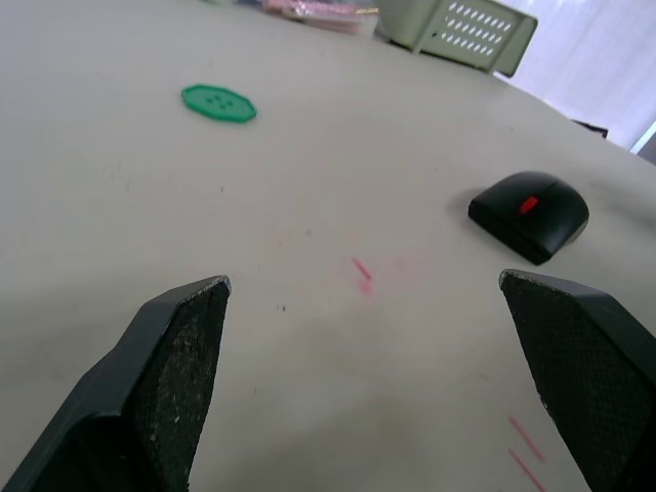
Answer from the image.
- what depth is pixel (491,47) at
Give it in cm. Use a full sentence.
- In camera coordinates, pixel (491,47) has a depth of 74.7 cm.
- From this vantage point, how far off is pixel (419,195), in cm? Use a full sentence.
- In camera coordinates, pixel (419,195) has a depth of 24.6 cm.
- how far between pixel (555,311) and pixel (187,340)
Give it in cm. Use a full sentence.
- From pixel (555,311) to pixel (187,340) it is 7.2 cm.
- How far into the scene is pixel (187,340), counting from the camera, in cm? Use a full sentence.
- From the viewpoint of this photo, pixel (187,340) is 7.3 cm away.
